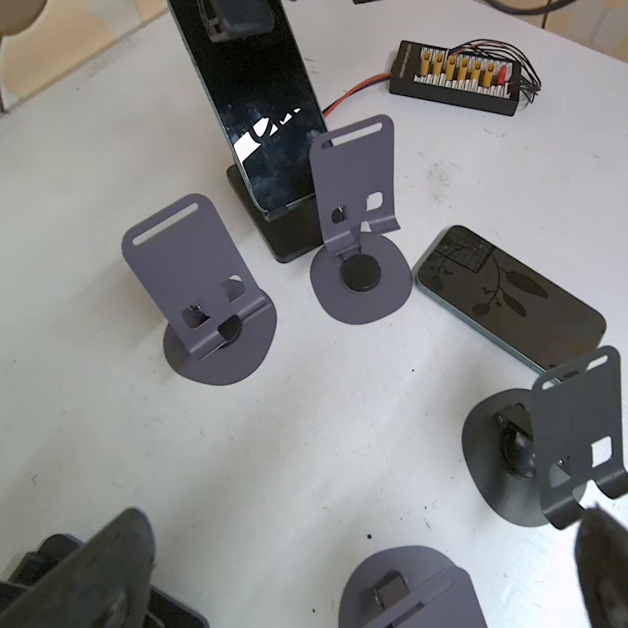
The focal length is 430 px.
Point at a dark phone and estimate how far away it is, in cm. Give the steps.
Pixel: (254, 75)
Edge pixels: (212, 104), (303, 65)
Span in pixels = √((303 - 212)² + (104 - 65)²) = 99 px
True span ≈ 7.0 cm
Depth = focal length · true span / span in pixels = 430 · 7.0 / 99 = 30.4 cm
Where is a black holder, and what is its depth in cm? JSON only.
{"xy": [551, 416], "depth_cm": 22.0}
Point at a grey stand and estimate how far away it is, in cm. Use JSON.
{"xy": [186, 263], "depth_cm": 25.7}
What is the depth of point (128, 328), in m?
0.331
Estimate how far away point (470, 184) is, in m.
0.410
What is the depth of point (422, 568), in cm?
26.1
